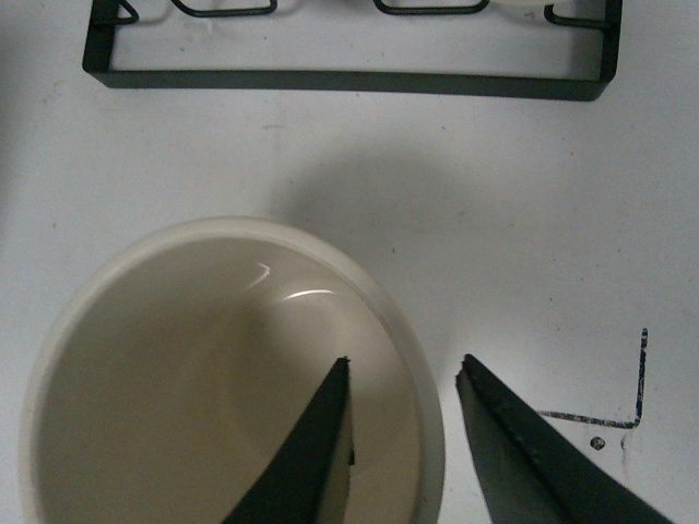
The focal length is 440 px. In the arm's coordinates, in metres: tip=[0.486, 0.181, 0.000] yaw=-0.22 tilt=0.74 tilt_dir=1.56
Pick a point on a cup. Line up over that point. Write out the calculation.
Cup: pixel (197, 360)
Spot straight below the gripper: (404, 359)
Gap right in the image ≈ -0.067 m
Gap up in the image ≈ -0.001 m
Image right, in the arm's axes = (cos(yaw), sin(yaw)) = (cos(-0.22), sin(-0.22)) = (0.976, -0.218)
Image up, in the arm's axes = (-sin(yaw), cos(yaw)) = (0.218, 0.976)
Move = gap right * image right + gap up * image up = -0.067 * (0.976, -0.218) + (-0.001) * (0.218, 0.976) = (-0.066, 0.014) m
New position = tip + move = (0.486, 0.181) + (-0.066, 0.014) = (0.420, 0.195) m
Length of the move = sqrt((-0.066)^2 + 0.014^2) = 0.067 m
Already lined up (within 0.02 m)? 0.067 >= 0.02, so no
